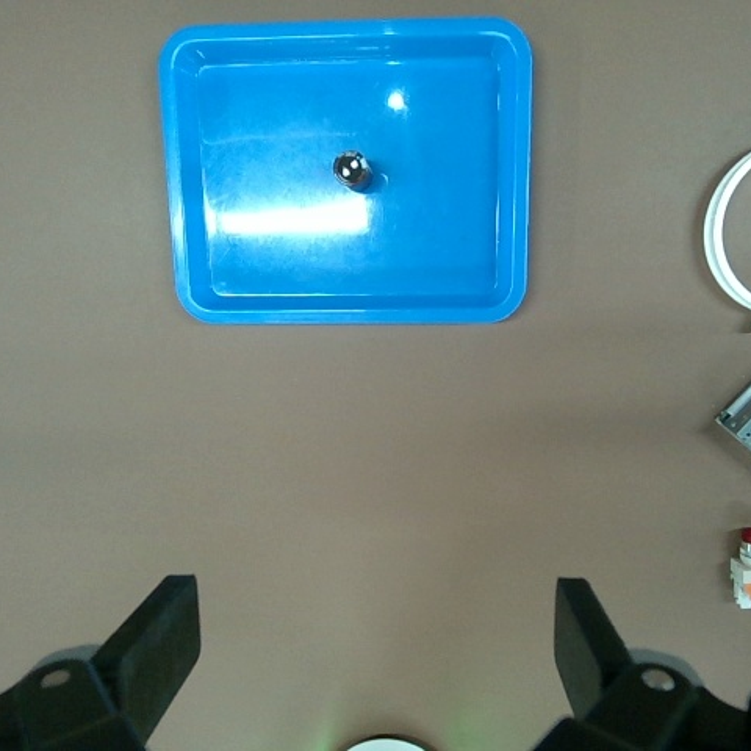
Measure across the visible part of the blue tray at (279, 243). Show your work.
Real size ≈ 32.9 cm
Opposite edges: (168, 171), (528, 171)
Size in the image = 528 − 168 = 360 px
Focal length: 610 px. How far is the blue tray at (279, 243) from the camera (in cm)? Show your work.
Depth = focal length × real size / size in the image = 610 × 32.9 / 360 = 55.7 cm
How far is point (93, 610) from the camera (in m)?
0.681
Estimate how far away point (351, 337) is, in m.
0.607
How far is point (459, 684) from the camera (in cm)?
68.2
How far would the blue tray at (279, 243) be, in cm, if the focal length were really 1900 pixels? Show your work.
Depth = focal length × real size / size in the image = 1900 × 32.9 / 360 = 173.6 cm
